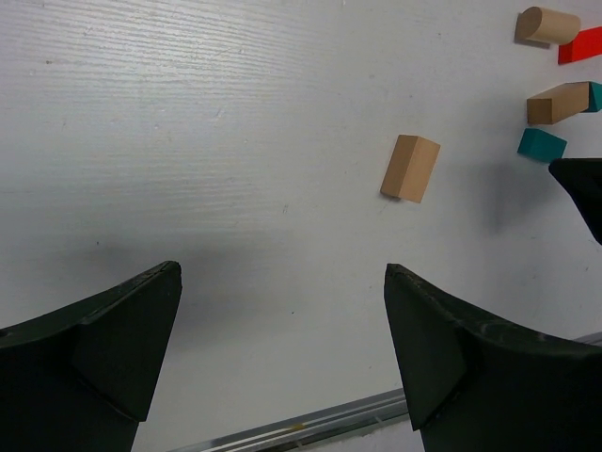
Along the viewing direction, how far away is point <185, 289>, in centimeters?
27.3
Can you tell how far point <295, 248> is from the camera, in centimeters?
29.8
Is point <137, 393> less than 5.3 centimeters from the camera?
No
